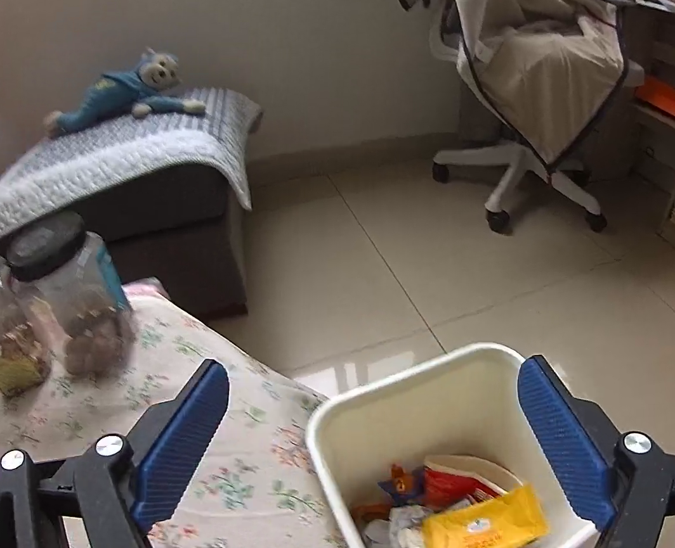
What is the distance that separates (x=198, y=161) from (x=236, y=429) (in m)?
0.405

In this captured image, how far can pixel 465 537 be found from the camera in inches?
12.35

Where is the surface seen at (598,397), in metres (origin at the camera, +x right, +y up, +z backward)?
(0.472, -0.235, -0.578)

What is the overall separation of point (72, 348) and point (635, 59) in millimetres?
1664

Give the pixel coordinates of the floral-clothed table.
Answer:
[33,441]

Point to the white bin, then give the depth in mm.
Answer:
(382, 410), 362 mm

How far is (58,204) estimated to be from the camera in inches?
20.59

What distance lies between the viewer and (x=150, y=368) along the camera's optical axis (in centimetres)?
38.0

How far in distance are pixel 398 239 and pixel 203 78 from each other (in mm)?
745

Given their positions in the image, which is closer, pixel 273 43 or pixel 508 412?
pixel 508 412

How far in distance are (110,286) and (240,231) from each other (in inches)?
20.85

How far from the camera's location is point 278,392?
1.206 ft

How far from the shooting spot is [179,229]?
633 millimetres

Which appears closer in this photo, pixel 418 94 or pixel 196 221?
pixel 196 221

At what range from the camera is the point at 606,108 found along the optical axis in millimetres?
649

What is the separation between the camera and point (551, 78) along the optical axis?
647mm

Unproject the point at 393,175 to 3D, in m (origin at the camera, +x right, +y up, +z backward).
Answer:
(0.181, 0.326, -1.263)

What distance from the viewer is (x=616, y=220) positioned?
3.291 ft

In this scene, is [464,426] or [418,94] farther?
[418,94]
